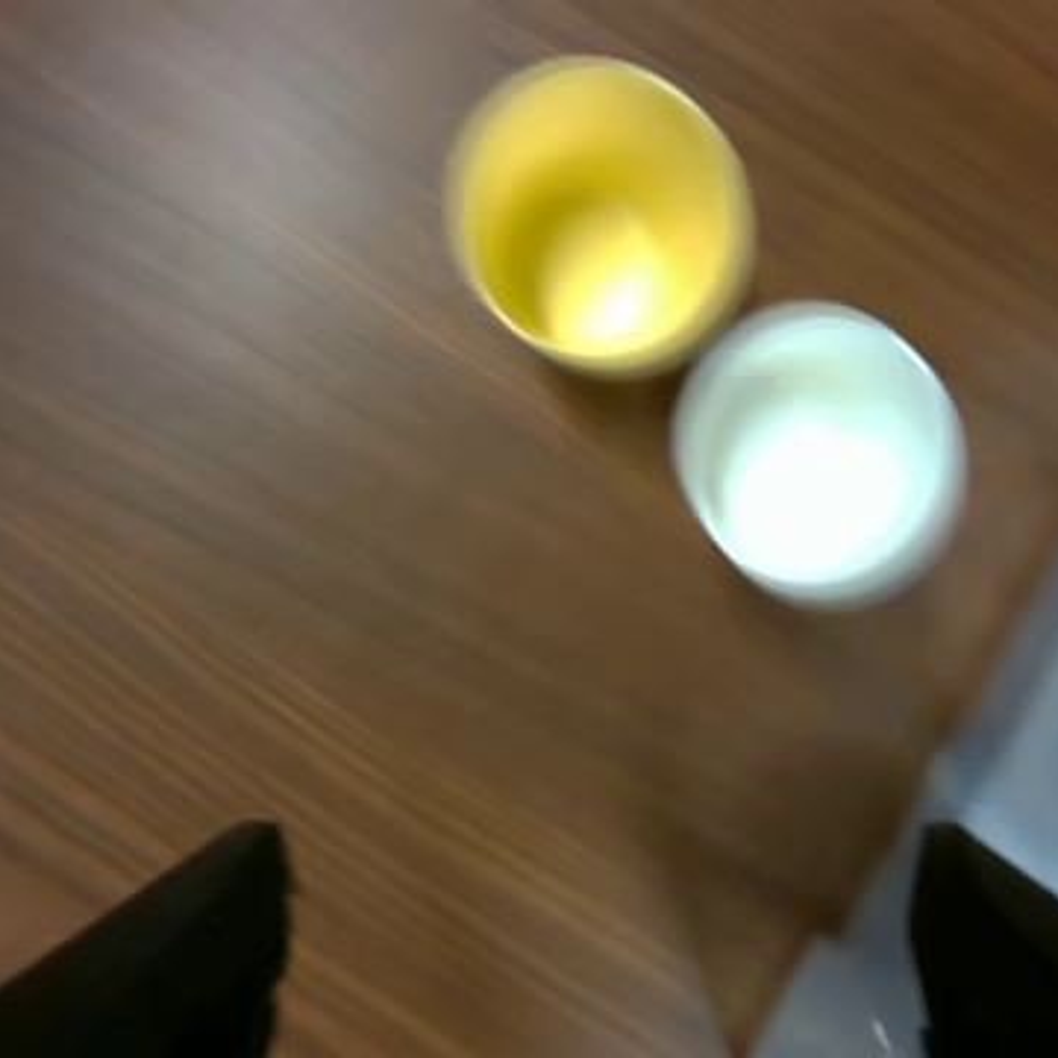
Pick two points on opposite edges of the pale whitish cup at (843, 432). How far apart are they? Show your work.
Actual size ≈ 7.5 cm
Edges: (725, 551), (919, 357)
Size in pixels = √((919 − 725)² + (551 − 357)²) = 274 px
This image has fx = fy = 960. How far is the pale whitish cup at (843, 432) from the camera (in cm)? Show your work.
Depth = focal length × actual size / size in pixels = 960 × 7.5 / 274 = 26.3 cm
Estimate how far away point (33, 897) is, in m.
0.35
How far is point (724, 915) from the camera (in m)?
0.36
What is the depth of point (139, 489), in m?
0.33
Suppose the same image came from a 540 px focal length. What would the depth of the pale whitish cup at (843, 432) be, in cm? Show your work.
Depth = focal length × actual size / size in pixels = 540 × 7.5 / 274 = 14.8 cm
